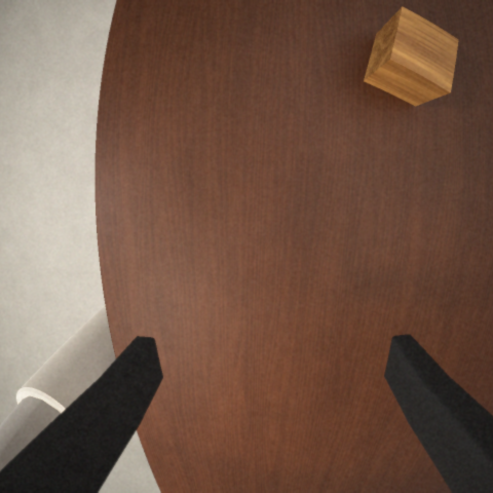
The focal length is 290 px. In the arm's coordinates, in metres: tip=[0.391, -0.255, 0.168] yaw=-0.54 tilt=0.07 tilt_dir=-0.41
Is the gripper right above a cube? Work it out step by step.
Cube: pixel (412, 59)
Where the gripper would land: (263, 277)
Error right in the image: about 0.086 m
Error up in the image: about 0.140 m
Image right, in the arm's axes = (cos(yaw), sin(yaw)) = (cos(-0.54), sin(-0.54)) = (0.858, -0.514)
Image up, in the arm's axes = (-sin(yaw), cos(yaw)) = (0.514, 0.858)
Move = error right * image right + error up * image up = 0.086 * (0.858, -0.514) + 0.140 * (0.514, 0.858) = (0.146, 0.076) m
New position = tip + move = (0.391, -0.255) + (0.146, 0.076) = (0.537, -0.179) m
Length of the move = sqrt(0.146^2 + 0.076^2) = 0.165 m
Lined up (within 0.02 m)? 0.165 >= 0.02, so no
